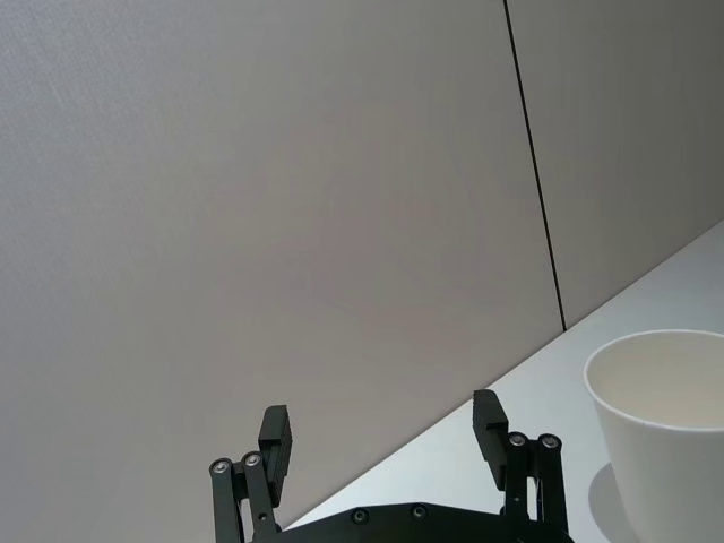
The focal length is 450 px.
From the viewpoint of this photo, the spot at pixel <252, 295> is 32.4 centimetres away.
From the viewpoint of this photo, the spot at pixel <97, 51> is 26.1 centimetres away.
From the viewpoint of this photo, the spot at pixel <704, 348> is 25.6 centimetres away.
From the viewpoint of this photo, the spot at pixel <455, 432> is 40.6 centimetres away.
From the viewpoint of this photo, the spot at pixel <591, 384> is 25.5 centimetres away.
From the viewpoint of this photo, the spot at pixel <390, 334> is 38.7 centimetres away.
